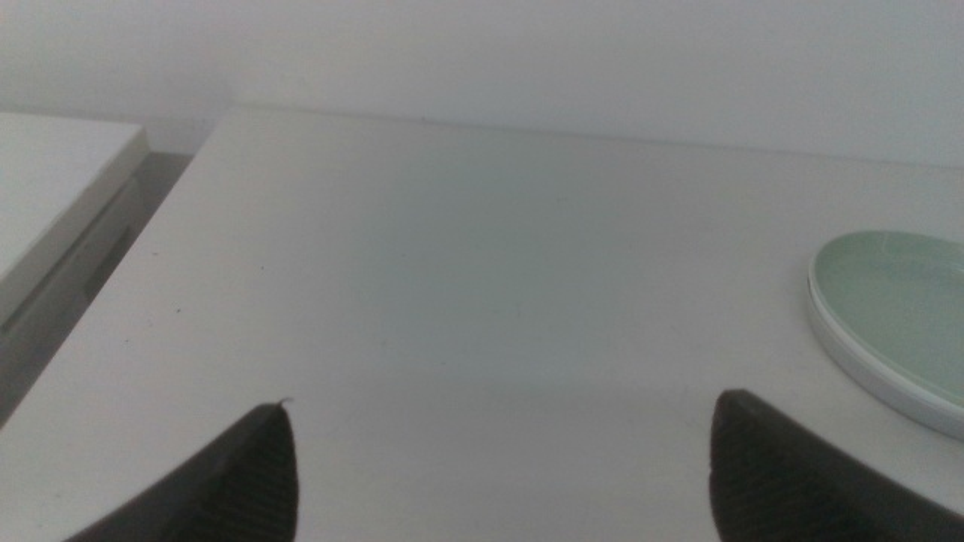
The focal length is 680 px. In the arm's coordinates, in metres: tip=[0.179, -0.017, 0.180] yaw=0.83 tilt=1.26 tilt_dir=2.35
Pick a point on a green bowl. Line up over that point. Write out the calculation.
Green bowl: pixel (902, 303)
Going straight down, the gripper lands: below the image
Offset right in the image: about 0.303 m
Offset up in the image: about 0.263 m
Image right, in the arm's axes = (cos(yaw), sin(yaw)) = (cos(0.83), sin(0.83)) = (0.675, 0.738)
Image up, in the arm's axes = (-sin(yaw), cos(yaw)) = (-0.738, 0.675)
Move = offset right * image right + offset up * image up = 0.303 * (0.675, 0.738) + 0.263 * (-0.738, 0.675) = (0.010, 0.401) m
Target = tip + move = (0.179, -0.017) + (0.010, 0.401) = (0.189, 0.384) m
Distance to move = sqrt(0.010^2 + 0.401^2) = 0.401 m
Already lined up (within 0.02 m)? 0.401 >= 0.02, so no
